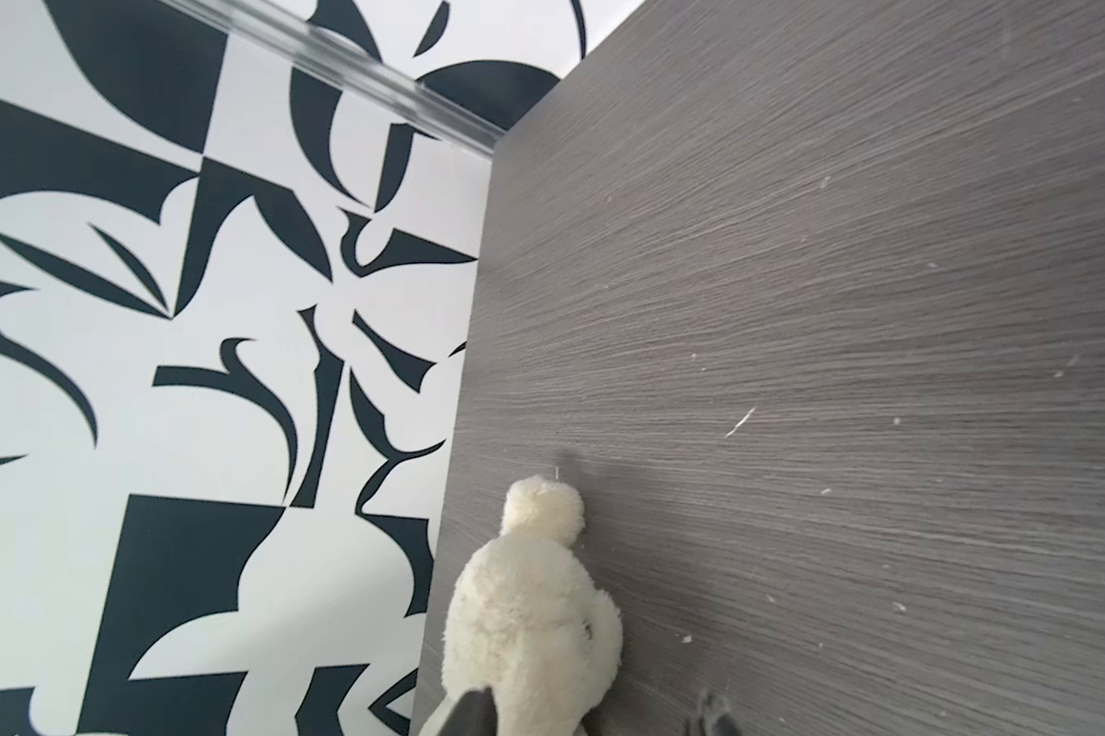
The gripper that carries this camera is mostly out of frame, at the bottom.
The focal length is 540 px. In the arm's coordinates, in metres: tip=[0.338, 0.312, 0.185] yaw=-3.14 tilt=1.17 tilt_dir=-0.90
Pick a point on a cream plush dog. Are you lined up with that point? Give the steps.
Cream plush dog: at (535, 631)
Spot straight below the gripper: (1015, 673)
Offset right in the picture ≈ -0.184 m
Offset up in the picture ≈ 0.008 m
Picture right, in the arm's axes = (cos(yaw), sin(yaw)) = (cos(-3.14), sin(-3.14)) = (-1.000, -0.002)
Picture up, in the arm's axes = (-sin(yaw), cos(yaw)) = (0.002, -1.000)
Move = offset right × picture right + offset up × picture up = -0.184 × (-1.000, -0.002) + 0.008 × (0.002, -1.000) = (0.184, -0.008) m
Goal = tip + move = (0.338, 0.312) + (0.184, -0.008) = (0.522, 0.304) m
Length of the move = √(0.184² + (-0.008)²) = 0.184 m
Lined up (within 0.02 m)? 0.184 ≥ 0.02, so no
